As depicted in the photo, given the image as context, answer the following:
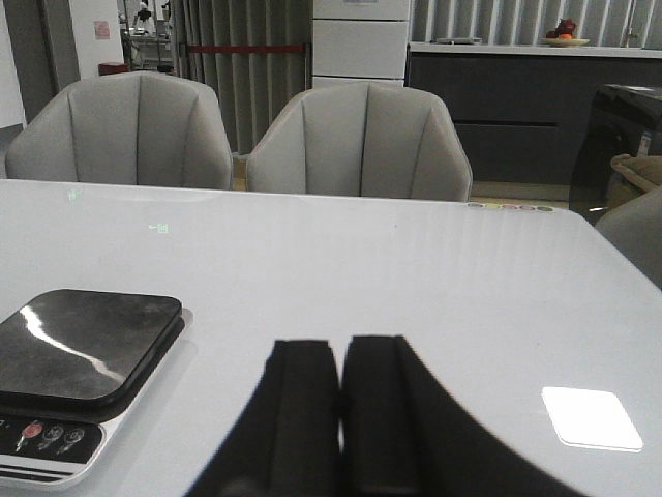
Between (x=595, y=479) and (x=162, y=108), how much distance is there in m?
1.12

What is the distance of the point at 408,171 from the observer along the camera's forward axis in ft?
3.72

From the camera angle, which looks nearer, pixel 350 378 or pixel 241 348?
pixel 350 378

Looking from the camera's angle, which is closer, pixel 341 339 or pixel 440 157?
pixel 341 339

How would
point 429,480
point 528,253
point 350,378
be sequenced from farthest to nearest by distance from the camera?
point 528,253 > point 350,378 > point 429,480

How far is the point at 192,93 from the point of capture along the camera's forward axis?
118.1 cm

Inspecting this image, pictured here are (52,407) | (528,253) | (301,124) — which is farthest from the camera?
(301,124)

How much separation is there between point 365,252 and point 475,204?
286 mm

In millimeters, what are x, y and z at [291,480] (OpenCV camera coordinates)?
(-7, 47, 100)

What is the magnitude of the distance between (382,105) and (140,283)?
76.1 centimetres

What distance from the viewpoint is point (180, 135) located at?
1.17m

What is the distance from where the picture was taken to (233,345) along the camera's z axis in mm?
469

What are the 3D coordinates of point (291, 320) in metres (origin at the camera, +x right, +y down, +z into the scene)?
(-0.037, 0.084, 0.511)

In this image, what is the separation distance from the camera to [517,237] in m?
0.74

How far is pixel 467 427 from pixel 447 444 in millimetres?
24

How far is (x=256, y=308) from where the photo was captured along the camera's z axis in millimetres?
533

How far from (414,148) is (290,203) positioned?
39.7 centimetres

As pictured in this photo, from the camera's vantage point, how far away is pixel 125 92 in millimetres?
1208

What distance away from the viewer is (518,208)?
33.58 inches

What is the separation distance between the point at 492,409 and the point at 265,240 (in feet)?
1.29

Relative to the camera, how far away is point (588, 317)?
21.04 inches

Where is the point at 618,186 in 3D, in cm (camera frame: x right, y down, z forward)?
(91.0, -15.5, 161.2)

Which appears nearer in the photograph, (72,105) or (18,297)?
(18,297)
